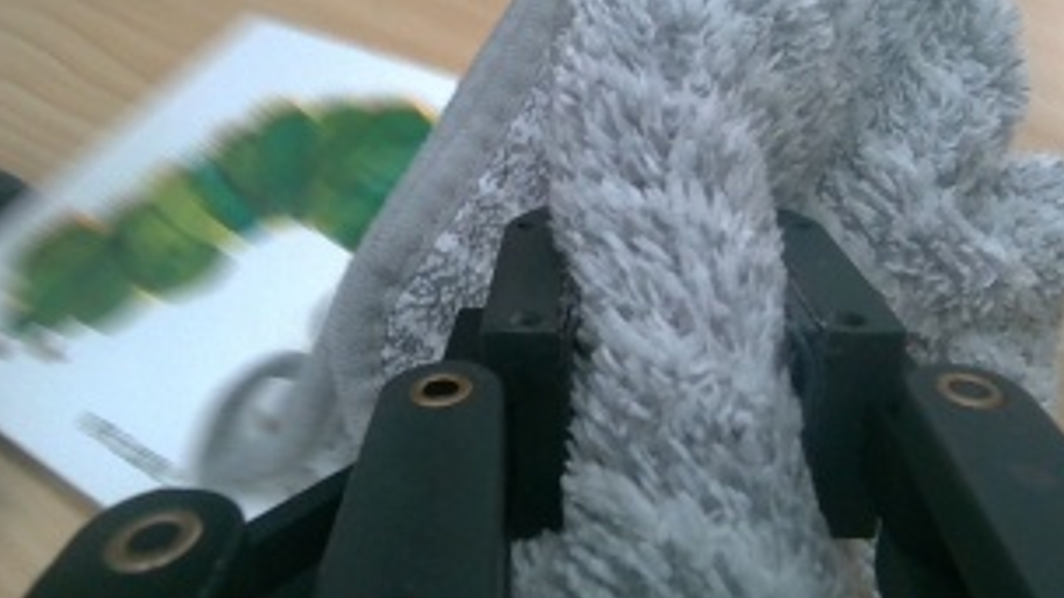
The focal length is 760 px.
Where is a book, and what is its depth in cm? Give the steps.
Position in the image: (145, 285)
Opposite edges: (8, 434), (336, 42)
Apparent span = √((336 - 8)² + (434 - 42)²) = 511 px
Actual span ≈ 12.6 cm
Distance = focal length × actual span / apparent span = 760 × 12.6 / 511 = 18.7 cm
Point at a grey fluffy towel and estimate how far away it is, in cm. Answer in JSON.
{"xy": [747, 61], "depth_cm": 9.3}
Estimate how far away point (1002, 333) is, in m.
0.109
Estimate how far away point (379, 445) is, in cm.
6.3
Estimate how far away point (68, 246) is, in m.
0.186
